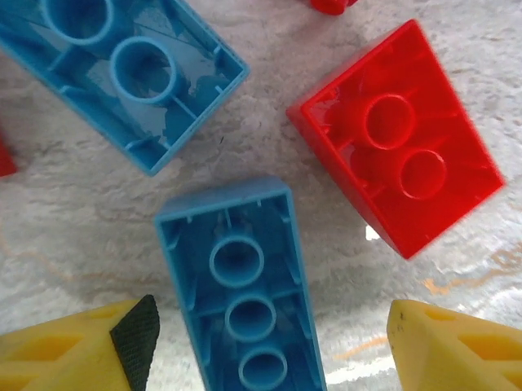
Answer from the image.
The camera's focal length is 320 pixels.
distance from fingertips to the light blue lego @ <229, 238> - 3.2 cm
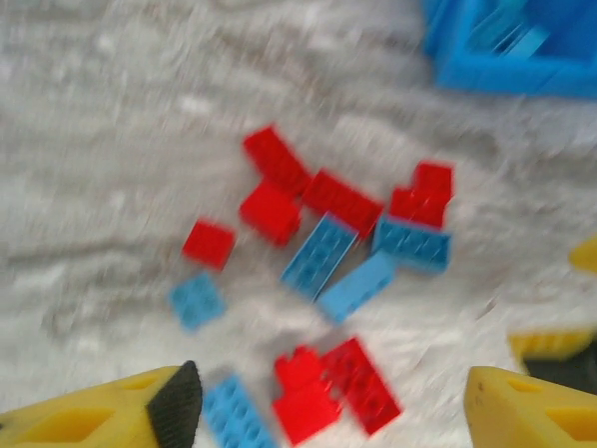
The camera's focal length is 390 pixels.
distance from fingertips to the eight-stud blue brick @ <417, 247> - 24.5 cm
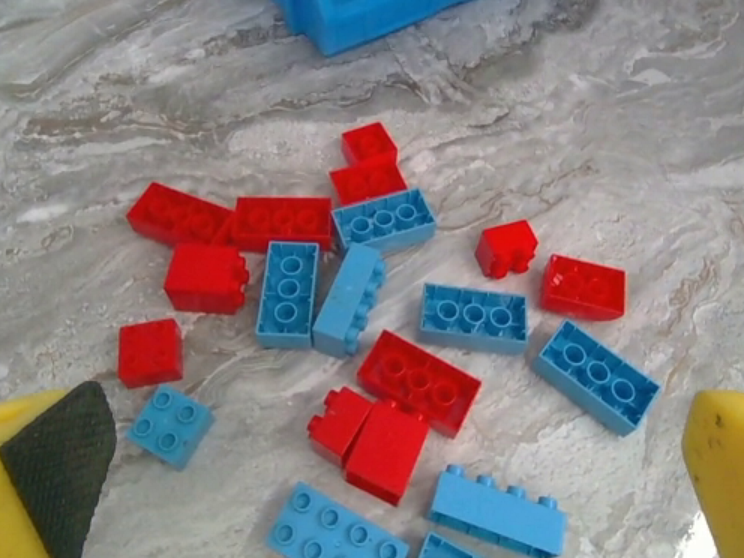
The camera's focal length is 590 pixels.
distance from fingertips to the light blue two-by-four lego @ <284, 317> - 27.3 cm
